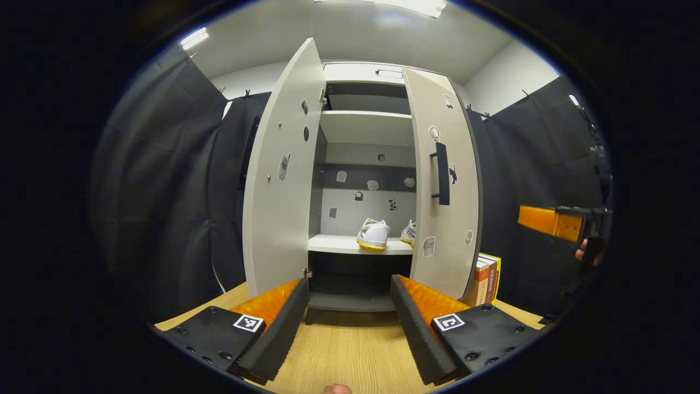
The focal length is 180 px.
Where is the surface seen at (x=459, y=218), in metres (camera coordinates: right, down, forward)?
(0.263, 0.049, 0.356)

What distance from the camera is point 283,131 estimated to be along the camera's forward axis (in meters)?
0.261

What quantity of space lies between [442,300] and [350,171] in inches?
27.51

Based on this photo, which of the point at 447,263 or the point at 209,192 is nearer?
the point at 447,263

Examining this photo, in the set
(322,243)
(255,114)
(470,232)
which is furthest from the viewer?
(255,114)

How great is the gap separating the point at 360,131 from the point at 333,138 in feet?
0.434

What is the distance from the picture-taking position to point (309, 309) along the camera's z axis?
1.463 feet

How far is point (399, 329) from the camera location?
1.324ft

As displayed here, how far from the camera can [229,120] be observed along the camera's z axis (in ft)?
2.907

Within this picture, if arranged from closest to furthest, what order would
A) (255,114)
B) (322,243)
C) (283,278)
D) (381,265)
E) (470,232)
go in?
(283,278)
(470,232)
(322,243)
(381,265)
(255,114)

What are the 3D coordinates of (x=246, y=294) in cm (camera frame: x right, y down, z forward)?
(-44.1, 46.1, 55.6)

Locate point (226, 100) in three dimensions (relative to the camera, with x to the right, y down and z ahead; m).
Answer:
(-0.922, -0.855, 0.861)

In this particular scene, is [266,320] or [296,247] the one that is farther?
[296,247]

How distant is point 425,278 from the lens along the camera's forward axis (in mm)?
305

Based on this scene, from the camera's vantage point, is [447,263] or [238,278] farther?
[238,278]

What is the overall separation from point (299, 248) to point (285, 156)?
0.237m

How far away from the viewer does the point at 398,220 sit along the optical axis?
73.1 cm

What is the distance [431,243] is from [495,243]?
111.8 cm

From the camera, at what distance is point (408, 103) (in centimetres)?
60.7

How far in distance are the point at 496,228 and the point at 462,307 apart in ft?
4.272

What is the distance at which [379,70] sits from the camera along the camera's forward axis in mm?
492

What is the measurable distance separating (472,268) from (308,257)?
1.561 ft

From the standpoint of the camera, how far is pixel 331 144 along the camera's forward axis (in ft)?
2.482
